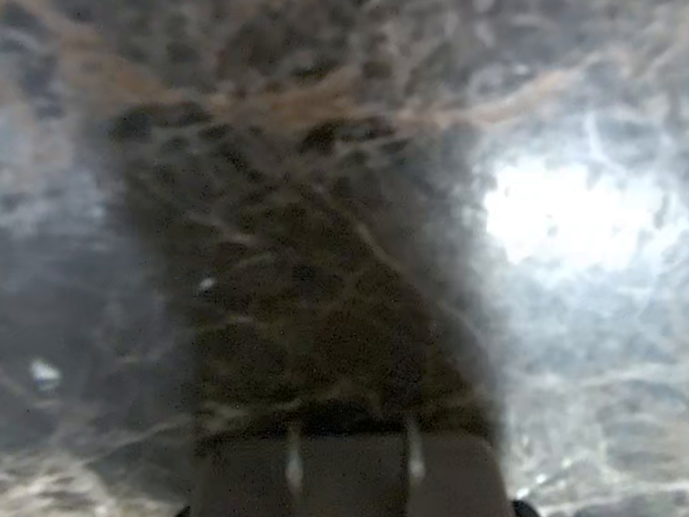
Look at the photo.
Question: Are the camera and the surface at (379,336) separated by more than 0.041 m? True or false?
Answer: true

